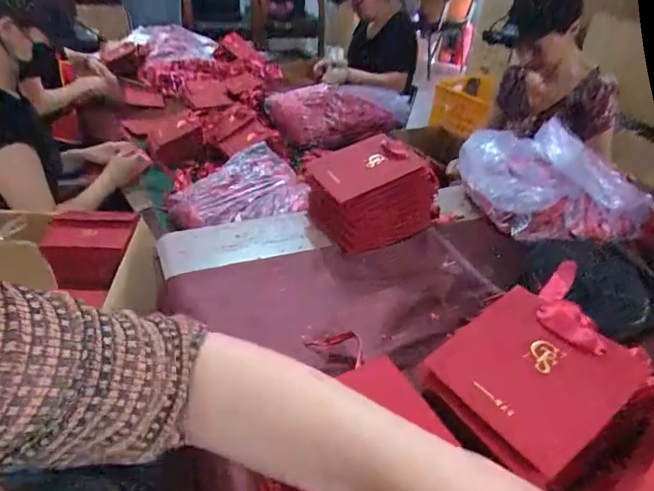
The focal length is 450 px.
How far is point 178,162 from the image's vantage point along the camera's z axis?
1501mm

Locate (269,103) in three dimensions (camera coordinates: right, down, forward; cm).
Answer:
(-19.5, -47.7, 153.0)

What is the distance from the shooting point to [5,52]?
1.076m

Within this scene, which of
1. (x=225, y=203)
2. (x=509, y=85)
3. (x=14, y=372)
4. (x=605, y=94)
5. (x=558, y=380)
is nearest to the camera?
(x=14, y=372)

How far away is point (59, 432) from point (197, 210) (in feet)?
2.796

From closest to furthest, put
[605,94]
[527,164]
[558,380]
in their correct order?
[558,380]
[527,164]
[605,94]

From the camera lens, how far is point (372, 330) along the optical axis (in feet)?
2.319

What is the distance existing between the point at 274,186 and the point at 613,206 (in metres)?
0.684

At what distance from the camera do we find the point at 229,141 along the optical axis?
1.352 meters

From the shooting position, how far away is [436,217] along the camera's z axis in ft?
2.407

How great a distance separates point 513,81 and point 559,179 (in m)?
0.706

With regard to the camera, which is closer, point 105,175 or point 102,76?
point 105,175

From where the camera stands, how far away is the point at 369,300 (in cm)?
68.3

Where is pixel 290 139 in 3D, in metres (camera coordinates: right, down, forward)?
(-0.117, -0.334, 1.438)

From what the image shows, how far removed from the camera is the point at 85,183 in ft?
4.359

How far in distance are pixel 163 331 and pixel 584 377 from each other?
35.7 centimetres

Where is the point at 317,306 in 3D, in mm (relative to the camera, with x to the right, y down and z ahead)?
(-14, 92, 675)

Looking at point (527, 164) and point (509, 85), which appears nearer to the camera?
point (527, 164)

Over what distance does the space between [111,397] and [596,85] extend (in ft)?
4.491

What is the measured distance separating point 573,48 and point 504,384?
111.0 centimetres

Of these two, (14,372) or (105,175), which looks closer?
(14,372)

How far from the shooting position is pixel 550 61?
1183 millimetres

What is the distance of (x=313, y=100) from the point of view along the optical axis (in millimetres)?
1355
